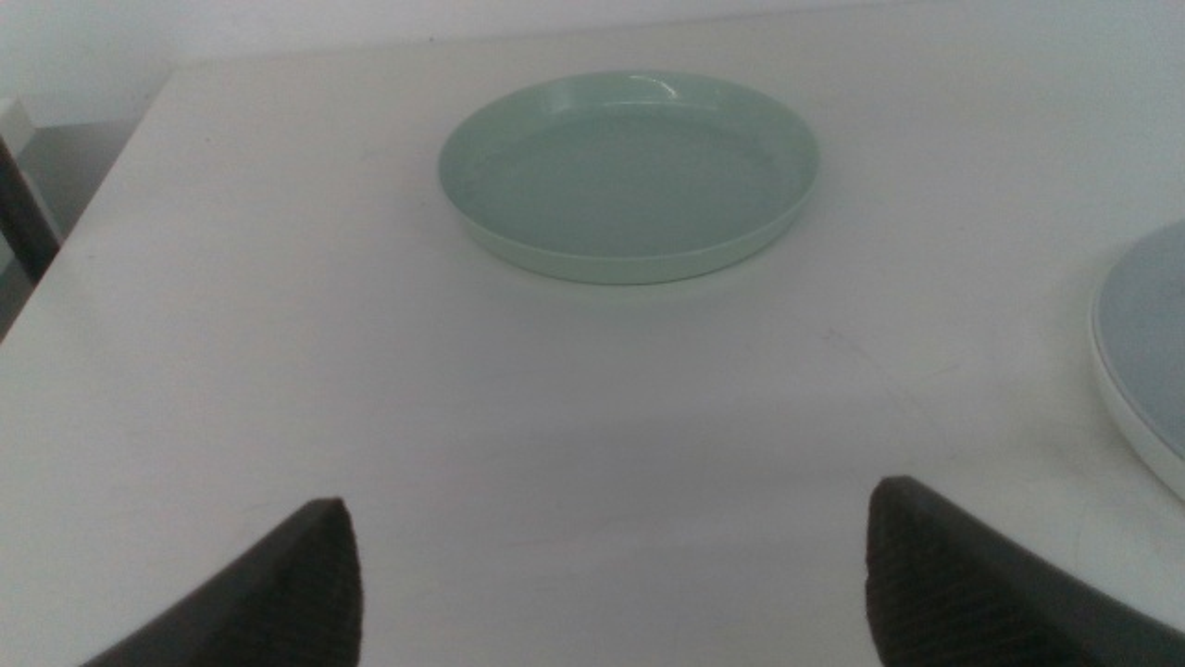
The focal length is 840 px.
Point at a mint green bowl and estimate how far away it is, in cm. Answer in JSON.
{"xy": [626, 176], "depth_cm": 43.3}
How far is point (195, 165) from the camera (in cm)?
46.9
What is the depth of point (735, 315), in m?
0.345
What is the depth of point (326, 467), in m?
0.293
